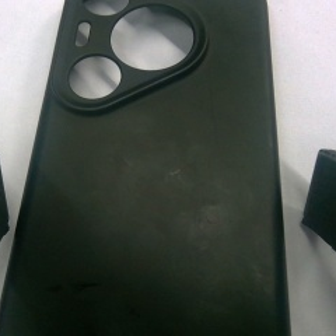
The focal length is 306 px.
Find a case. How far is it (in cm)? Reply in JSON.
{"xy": [153, 196], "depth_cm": 8.8}
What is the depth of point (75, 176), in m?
0.091
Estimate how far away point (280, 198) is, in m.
0.082
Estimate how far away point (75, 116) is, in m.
0.098
